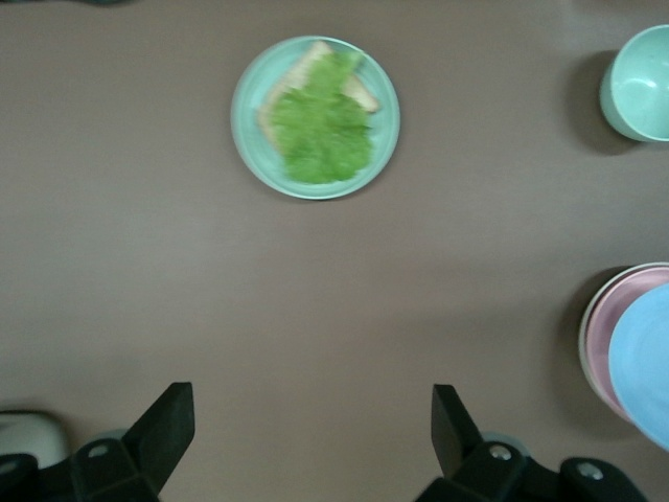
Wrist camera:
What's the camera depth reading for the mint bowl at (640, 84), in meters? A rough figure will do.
0.51
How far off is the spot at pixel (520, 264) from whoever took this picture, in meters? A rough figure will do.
0.52
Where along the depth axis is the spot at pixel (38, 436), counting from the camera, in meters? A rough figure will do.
0.48
